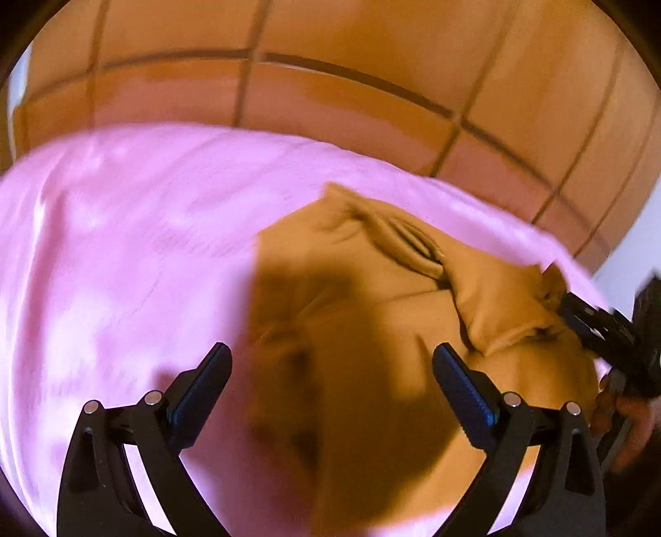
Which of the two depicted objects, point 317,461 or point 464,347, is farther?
point 464,347

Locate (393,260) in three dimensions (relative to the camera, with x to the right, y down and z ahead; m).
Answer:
(0.047, -0.011, 0.174)

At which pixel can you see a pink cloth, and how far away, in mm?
[124, 248], 149 mm

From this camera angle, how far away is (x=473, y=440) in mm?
62

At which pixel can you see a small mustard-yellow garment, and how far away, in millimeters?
[372,331], 135 millimeters

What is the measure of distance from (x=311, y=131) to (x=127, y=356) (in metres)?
0.42

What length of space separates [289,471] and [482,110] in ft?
1.82

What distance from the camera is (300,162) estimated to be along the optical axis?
286 millimetres

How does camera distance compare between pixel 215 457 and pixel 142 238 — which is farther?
pixel 142 238

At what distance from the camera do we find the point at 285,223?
18.0cm

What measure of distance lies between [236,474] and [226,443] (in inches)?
0.66

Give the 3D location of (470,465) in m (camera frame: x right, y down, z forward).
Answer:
(0.081, 0.106, 0.094)

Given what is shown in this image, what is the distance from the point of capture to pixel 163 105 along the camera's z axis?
0.32 meters

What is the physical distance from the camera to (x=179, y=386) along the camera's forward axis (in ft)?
0.23

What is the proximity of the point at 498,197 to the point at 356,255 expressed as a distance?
518mm

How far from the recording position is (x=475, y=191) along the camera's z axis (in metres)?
0.47

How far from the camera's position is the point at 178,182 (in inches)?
8.40

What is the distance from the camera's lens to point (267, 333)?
13.2 centimetres

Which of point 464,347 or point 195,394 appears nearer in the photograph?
point 195,394
